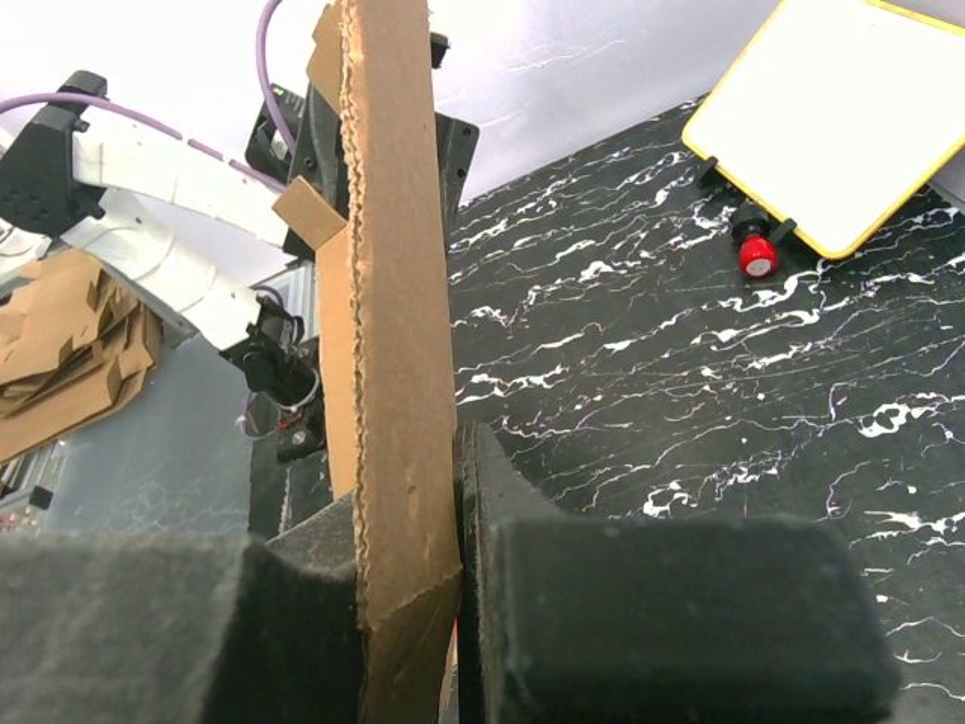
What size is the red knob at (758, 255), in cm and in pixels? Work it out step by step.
Real span ≈ 4.2 cm
Edges: (758, 236), (758, 276)
Span in pixels = 276 - 236 = 40 px
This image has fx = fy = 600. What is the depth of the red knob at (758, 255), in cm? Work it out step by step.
Distance from the camera = focal length · real span / span in pixels = 600 · 4.2 / 40 = 63.0 cm
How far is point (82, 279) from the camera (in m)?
1.089
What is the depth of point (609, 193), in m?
0.798
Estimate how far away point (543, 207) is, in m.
0.836
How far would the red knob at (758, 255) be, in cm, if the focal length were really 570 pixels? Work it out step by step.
Distance from the camera = focal length · real span / span in pixels = 570 · 4.2 / 40 = 59.9 cm
